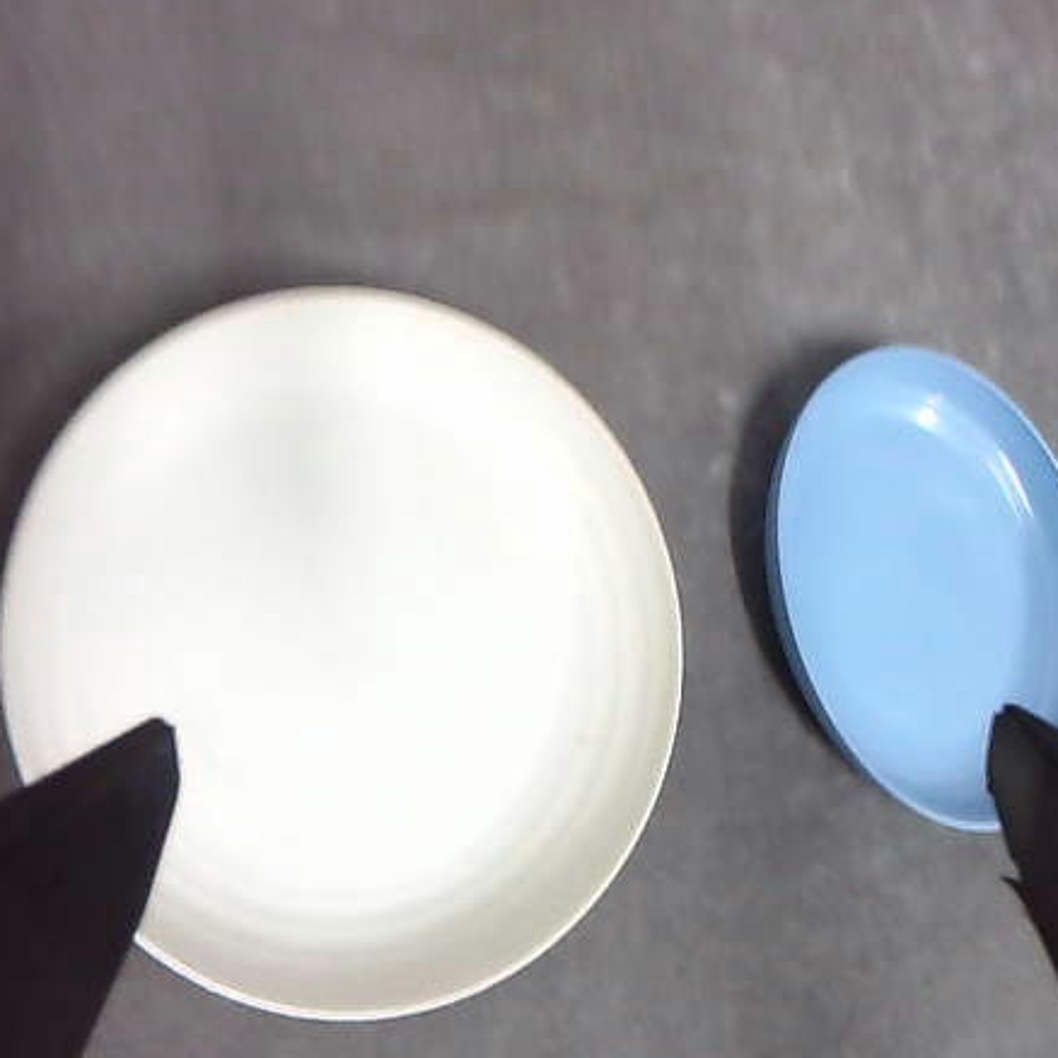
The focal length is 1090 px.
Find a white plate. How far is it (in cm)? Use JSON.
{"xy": [341, 648], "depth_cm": 32.8}
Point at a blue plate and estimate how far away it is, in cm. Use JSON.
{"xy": [933, 576], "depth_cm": 47.8}
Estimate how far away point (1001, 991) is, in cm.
44.7
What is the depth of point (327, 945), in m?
0.30
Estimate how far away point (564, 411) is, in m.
0.37
